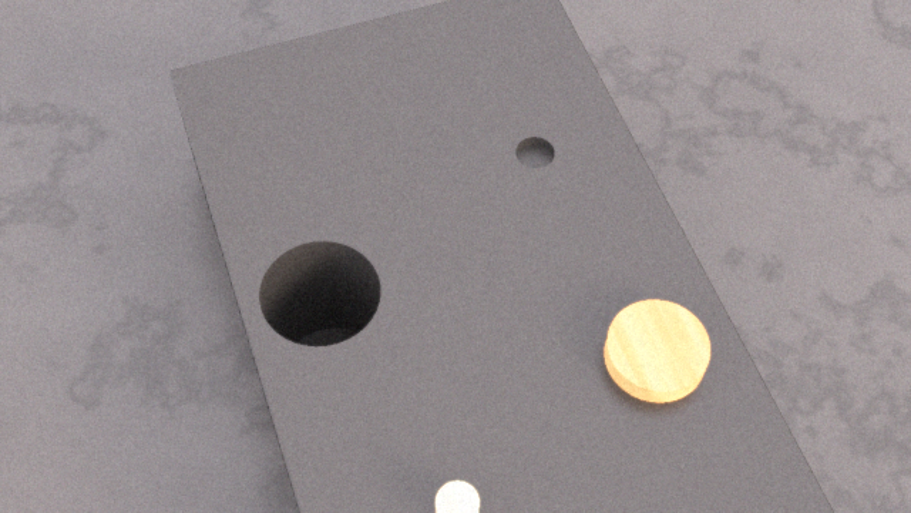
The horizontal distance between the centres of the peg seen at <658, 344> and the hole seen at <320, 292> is 3.8 in.
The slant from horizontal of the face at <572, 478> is 0°.
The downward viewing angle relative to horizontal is 58°.
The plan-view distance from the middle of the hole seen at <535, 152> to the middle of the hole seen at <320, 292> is 3.2 in.
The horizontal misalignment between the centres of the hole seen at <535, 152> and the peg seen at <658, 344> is 3.0 in.
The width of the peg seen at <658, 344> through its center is 1.1 in.
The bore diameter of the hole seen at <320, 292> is 1.4 in.
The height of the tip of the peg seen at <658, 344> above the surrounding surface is 0.3 in.
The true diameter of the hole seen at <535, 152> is 0.5 in.
